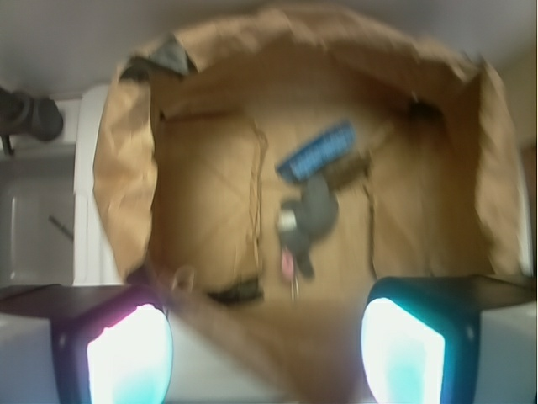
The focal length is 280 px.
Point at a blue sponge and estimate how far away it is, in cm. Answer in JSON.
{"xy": [315, 152], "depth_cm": 23.3}
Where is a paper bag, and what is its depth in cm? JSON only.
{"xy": [118, 167], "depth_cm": 15.5}
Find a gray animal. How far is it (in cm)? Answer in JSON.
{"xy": [310, 220], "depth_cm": 22.0}
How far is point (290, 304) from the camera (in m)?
0.240
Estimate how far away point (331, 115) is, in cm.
25.2
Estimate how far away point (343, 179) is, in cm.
24.5
